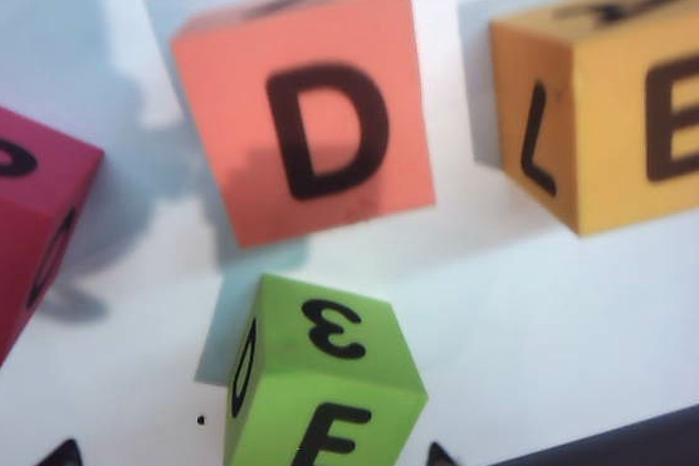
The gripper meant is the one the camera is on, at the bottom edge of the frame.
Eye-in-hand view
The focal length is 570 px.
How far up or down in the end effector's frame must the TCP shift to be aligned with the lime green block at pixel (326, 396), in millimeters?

Go 39 mm down.

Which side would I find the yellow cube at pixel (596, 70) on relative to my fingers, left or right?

My answer: right.

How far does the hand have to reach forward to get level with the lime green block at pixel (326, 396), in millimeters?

54 mm.

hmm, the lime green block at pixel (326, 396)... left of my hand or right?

Right, no doubt.

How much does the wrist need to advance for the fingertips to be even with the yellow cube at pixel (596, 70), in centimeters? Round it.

I'd say 6 cm.

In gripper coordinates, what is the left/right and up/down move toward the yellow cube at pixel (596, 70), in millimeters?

Move 72 mm right and 50 mm up.

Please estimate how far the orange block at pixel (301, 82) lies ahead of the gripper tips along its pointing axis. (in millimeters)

Around 56 mm forward.

